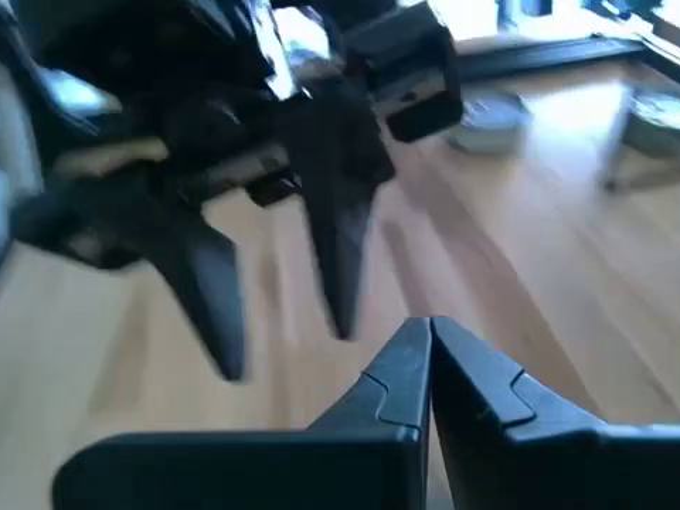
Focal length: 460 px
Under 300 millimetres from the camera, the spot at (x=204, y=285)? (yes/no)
yes
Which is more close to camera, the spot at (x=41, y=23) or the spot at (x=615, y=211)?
the spot at (x=41, y=23)
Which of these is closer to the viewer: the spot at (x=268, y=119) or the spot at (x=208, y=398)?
the spot at (x=268, y=119)
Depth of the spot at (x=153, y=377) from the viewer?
316 millimetres
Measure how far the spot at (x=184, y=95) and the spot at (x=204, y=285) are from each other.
68 millimetres
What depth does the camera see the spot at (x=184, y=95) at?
169 millimetres
